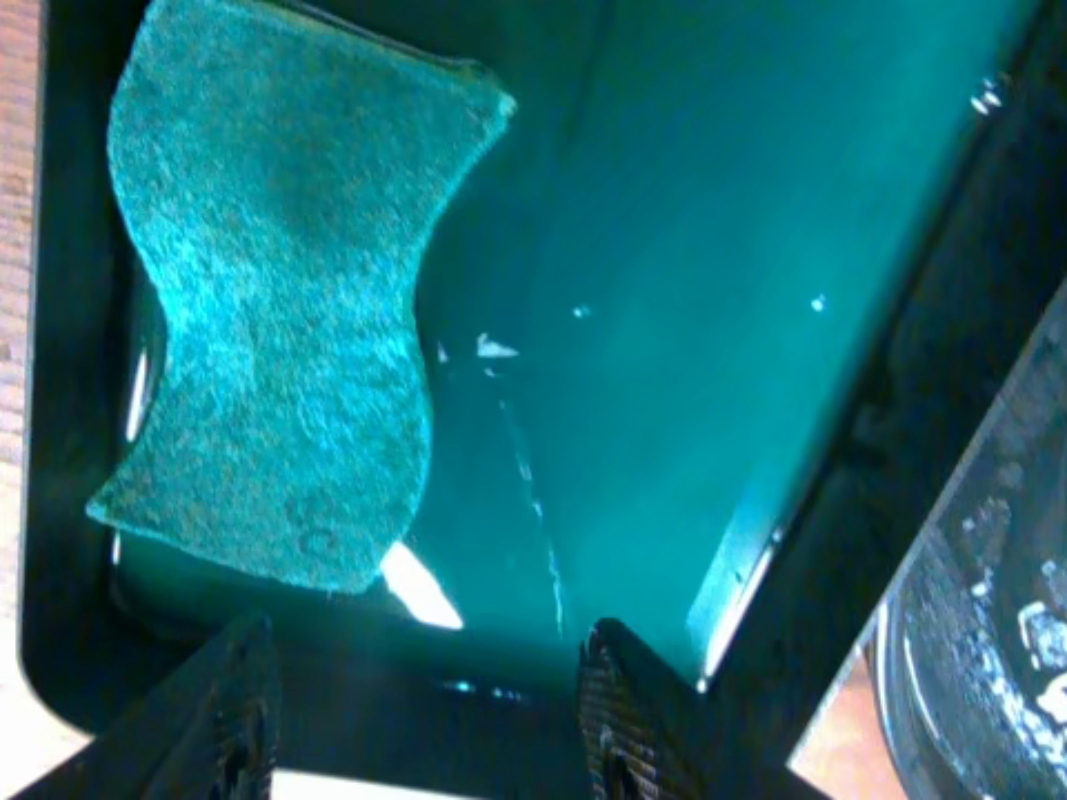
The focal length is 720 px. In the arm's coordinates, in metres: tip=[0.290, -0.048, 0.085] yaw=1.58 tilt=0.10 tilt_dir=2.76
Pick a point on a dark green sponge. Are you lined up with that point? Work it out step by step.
Dark green sponge: pixel (303, 134)
Where the gripper would land: (413, 440)
Offset right in the image ≈ -0.021 m
Offset up in the image ≈ 0.063 m
Image right, in the arm's axes = (cos(yaw), sin(yaw)) = (cos(1.58), sin(1.58)) = (-0.009, 1.000)
Image up, in the arm's axes = (-sin(yaw), cos(yaw)) = (-1.000, -0.009)
Move = offset right · image right + offset up · image up = -0.021 · (-0.009, 1.000) + 0.063 · (-1.000, -0.009) = (-0.063, -0.022) m
Goal = tip + move = (0.290, -0.048) + (-0.063, -0.022) = (0.227, -0.070) m
Distance to move = √((-0.063)² + (-0.022)²) = 0.067 m
Lined up (within 0.02 m)? 0.067 ≥ 0.02, so no
